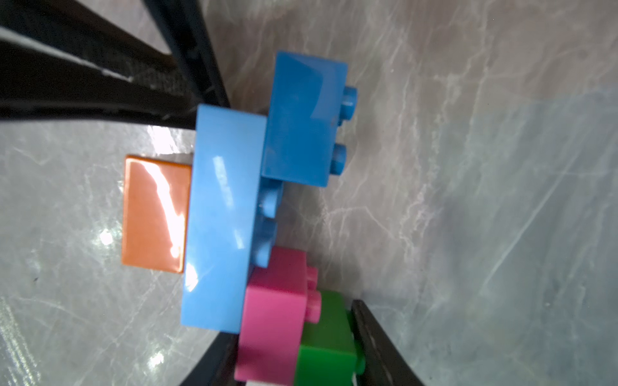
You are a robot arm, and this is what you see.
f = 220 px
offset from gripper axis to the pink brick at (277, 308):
0.8 cm left / 2.6 cm up
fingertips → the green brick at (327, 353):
2.6 cm
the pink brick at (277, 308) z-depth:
6.8 cm
